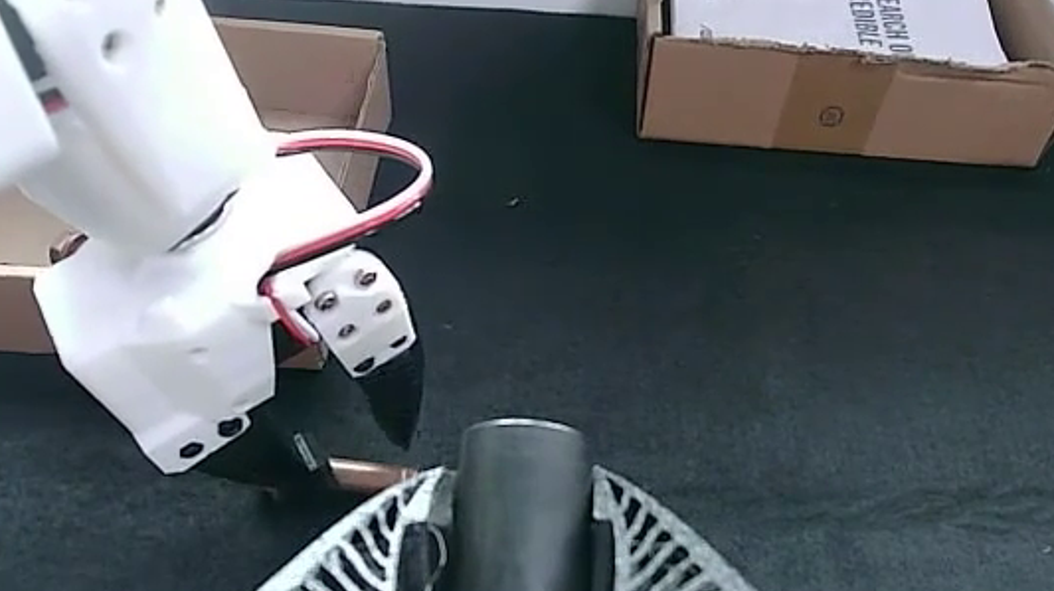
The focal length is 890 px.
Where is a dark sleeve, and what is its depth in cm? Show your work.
Position in the image: (517, 556)
Endpoints: (449, 563), (591, 573)
Size in pixels = sqrt((591 - 449)^2 + (573 - 563)^2) = 142 px
True size ≈ 2.0 cm
Distance from the camera = focal length * true size / size in pixels = 890 * 2.0 / 142 = 12.5 cm
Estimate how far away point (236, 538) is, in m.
0.271
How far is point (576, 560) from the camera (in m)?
0.125
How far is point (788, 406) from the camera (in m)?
0.316
